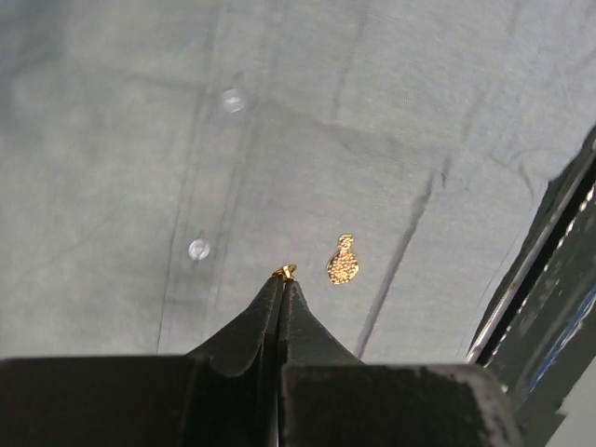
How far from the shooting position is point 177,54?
0.524ft

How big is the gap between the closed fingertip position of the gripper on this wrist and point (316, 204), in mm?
77

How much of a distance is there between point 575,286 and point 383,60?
248 mm

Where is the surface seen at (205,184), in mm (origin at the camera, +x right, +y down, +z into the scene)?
(-53, -22, 194)

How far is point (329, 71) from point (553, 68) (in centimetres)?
14.0

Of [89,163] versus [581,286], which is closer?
[89,163]

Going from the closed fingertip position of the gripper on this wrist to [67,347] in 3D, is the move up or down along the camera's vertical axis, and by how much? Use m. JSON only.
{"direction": "down", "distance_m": 0.046}

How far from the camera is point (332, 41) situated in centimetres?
17.6

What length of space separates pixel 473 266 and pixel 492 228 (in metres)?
0.031

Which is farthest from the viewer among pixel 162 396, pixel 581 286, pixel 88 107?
pixel 581 286

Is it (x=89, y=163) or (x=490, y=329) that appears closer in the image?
(x=89, y=163)

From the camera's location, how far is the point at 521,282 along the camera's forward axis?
28.3cm

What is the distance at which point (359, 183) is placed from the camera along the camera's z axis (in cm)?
21.6

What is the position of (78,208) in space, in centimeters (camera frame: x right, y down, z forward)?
(-11.4, -0.9, 18.2)

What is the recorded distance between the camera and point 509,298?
0.288 meters

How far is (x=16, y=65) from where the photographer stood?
13.5cm

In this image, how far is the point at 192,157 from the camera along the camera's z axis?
0.612 feet

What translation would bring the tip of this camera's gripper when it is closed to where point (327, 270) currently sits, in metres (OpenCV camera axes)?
(0.023, 0.004, 0.084)

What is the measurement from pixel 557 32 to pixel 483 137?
0.068 metres

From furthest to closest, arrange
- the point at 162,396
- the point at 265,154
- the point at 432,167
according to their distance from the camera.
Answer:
the point at 432,167 > the point at 265,154 > the point at 162,396

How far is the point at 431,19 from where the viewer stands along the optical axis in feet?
0.597

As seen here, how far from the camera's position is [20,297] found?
0.192 metres

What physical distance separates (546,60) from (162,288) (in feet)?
0.854

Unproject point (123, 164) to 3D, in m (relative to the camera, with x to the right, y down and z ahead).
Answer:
(-0.090, -0.031, 0.179)

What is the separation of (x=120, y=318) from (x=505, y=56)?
0.266 meters

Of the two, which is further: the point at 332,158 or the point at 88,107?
the point at 332,158

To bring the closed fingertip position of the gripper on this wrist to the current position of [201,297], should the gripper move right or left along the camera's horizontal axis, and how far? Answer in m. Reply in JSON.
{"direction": "left", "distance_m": 0.053}
